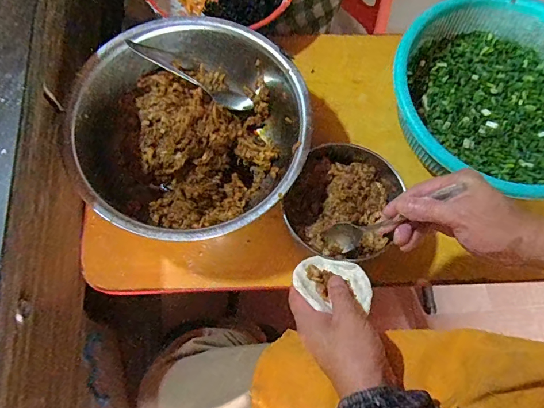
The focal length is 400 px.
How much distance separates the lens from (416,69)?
546 mm

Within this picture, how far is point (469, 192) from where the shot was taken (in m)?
0.348

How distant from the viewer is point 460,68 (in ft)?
1.855

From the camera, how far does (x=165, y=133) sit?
517mm

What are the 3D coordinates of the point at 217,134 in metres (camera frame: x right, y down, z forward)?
(-0.072, -0.091, 0.520)

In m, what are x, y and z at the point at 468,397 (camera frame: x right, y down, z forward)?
(0.165, 0.162, 0.333)

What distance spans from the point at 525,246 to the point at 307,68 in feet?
1.321

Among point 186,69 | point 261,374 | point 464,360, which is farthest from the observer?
point 186,69

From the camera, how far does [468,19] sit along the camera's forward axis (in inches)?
21.87

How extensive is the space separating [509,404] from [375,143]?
365mm

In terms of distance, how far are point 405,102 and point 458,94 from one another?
11.6 centimetres

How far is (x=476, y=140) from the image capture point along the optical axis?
0.516 m

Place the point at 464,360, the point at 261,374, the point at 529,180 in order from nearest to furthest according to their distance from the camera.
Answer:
the point at 464,360 → the point at 261,374 → the point at 529,180

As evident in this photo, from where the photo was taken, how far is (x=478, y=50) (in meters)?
0.578

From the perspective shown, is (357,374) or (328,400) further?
(328,400)

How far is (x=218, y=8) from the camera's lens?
1.994 feet

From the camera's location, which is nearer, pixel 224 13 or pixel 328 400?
pixel 328 400

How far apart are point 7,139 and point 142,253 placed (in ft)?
0.680

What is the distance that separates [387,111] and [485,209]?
29.0 cm

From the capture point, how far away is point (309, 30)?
25.92 inches

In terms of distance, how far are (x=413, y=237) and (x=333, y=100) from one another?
283 millimetres

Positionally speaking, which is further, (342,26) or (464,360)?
(342,26)

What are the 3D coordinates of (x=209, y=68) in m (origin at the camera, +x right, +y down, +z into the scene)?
(-0.088, -0.192, 0.562)
